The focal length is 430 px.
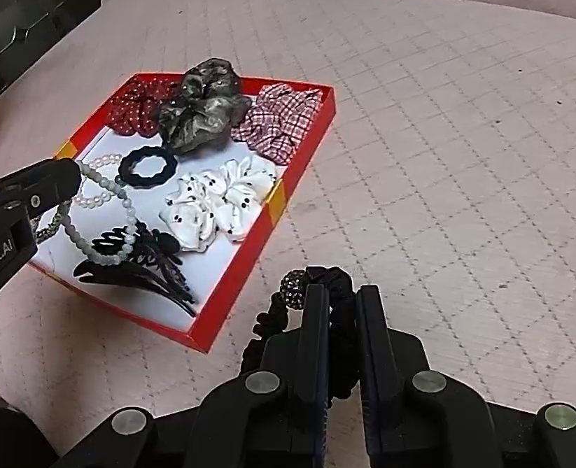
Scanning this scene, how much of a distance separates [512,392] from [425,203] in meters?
0.159

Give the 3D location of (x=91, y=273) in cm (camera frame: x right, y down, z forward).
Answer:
(-15.2, 3.4, 30.8)

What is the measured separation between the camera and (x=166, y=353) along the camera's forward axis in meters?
0.285

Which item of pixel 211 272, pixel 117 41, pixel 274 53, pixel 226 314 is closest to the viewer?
pixel 226 314

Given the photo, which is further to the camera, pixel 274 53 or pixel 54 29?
pixel 54 29

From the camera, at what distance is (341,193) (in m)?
0.345

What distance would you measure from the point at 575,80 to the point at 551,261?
0.777ft

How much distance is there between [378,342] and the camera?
0.089m

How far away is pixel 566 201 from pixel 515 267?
8.1 centimetres

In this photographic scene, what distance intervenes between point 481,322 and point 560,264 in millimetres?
77

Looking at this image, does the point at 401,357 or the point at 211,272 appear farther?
the point at 211,272

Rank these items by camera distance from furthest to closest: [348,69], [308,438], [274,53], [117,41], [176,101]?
[117,41] → [274,53] → [348,69] → [176,101] → [308,438]

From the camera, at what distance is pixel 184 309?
11.48 inches

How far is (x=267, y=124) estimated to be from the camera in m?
0.362

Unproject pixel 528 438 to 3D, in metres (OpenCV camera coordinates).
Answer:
(0.041, 0.038, 0.062)

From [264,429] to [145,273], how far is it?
9.41 inches

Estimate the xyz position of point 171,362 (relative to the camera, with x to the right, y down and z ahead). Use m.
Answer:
(-0.081, 0.089, 0.281)

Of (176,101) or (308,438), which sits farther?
(176,101)

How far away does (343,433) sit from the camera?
0.232 metres

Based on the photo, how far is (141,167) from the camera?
40.4cm

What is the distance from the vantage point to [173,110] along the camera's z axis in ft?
1.222

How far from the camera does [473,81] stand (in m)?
0.391

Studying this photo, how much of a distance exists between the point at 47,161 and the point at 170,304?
153 millimetres
